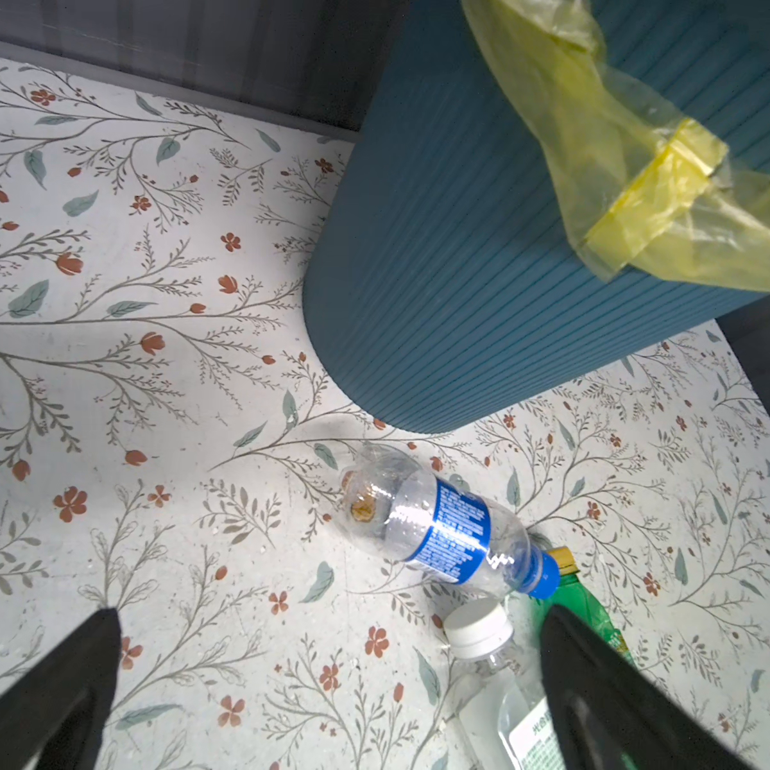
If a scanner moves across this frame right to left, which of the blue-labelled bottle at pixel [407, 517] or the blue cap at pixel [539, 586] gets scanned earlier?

the blue cap

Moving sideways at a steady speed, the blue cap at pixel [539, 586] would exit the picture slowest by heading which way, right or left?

left

